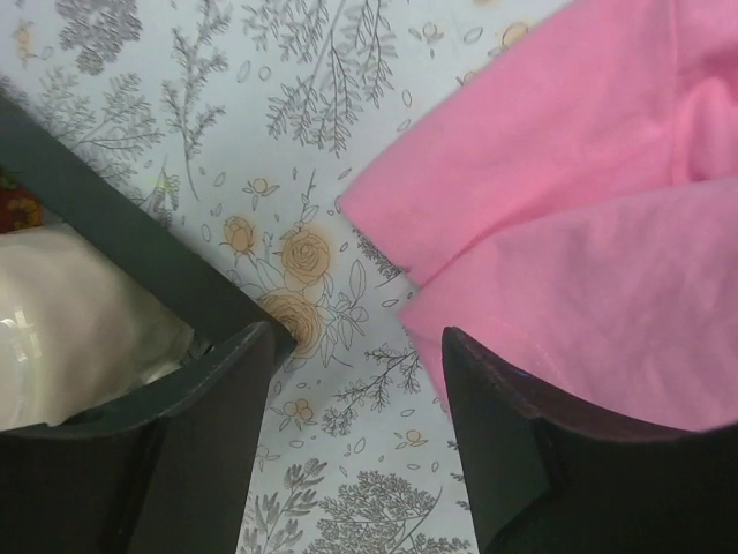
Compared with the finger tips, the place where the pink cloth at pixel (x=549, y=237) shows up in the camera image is higher.
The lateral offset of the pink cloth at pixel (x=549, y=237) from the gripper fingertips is 87 mm to the right.
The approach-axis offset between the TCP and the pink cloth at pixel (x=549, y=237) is 65 mm.
